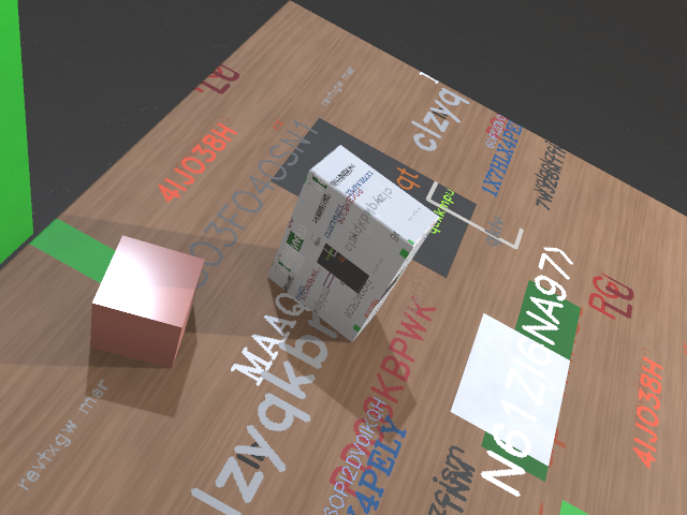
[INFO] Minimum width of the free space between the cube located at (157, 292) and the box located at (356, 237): 5.5cm
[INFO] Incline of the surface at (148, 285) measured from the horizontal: 0 degrees
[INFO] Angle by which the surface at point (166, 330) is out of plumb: 0 degrees
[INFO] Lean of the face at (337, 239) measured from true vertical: 0 degrees
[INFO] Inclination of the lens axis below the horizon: 49 degrees
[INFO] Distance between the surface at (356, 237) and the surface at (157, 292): 11.6cm
